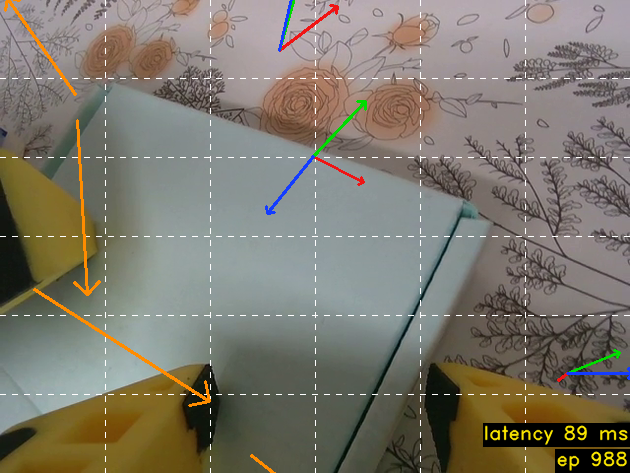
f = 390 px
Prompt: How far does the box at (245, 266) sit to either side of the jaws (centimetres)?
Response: left: 2.1 centimetres

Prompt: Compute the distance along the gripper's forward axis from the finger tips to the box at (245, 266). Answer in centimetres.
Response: 2.4 centimetres

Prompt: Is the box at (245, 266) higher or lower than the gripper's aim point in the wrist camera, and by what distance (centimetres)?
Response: up: 1.9 centimetres

